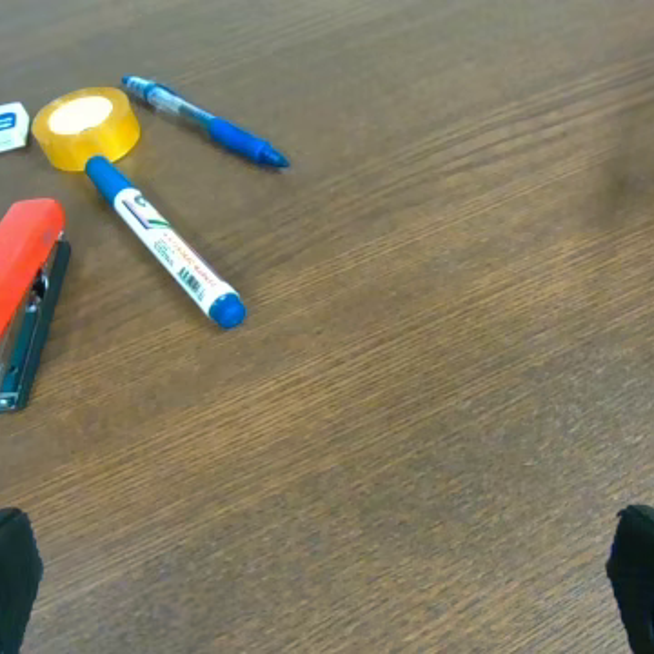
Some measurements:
> Where is the blue pen located at (155,93) relative to my fingertips, in my own frame? Tell me briefly.
Should be 10.5 cm to the left, 4.4 cm up and 30.6 cm forward.
> Determine if the yellow tape roll located at (86,126) is positioned left of the end effector. Answer yes or no.
yes
> Approach-axis distance from fingertips to the yellow tape roll located at (86,126), please. Tell me briefly.
26.5 cm along the approach axis.
> Do we move right or left to line up with the blue-capped marker located at (215,297)? Tell me briefly.
Left, that's it.
> Distance of the blue-capped marker located at (215,297) from the lens? Tell me briefly.
Roughly 24.9 cm.
